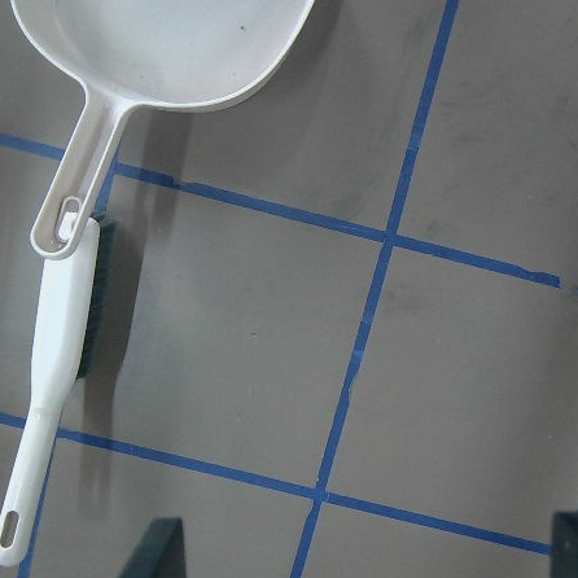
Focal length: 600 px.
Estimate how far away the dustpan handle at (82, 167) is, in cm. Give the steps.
Real size ≈ 12.4 cm
Endpoints: (47, 258), (109, 99)
Apparent size = sqrt((109 - 47)^2 + (258 - 99)^2) = 171 px
Depth = focal length * real size / apparent size = 600 * 12.4 / 171 = 43.5 cm
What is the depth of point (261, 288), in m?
0.522
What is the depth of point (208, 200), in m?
0.512
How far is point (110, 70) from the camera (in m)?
0.496
